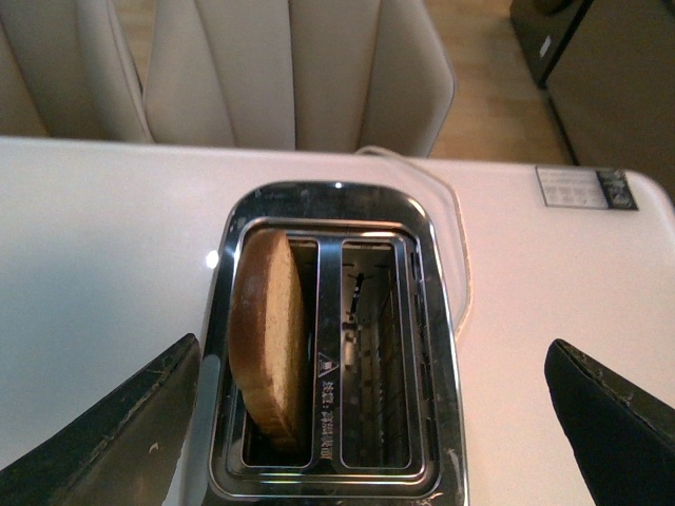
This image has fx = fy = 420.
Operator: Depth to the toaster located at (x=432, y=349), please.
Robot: 0.258 metres
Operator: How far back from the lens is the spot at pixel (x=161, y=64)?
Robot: 0.611 metres
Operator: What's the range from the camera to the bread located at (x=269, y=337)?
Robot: 0.220 metres
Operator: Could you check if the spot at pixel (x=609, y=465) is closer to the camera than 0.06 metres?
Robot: No
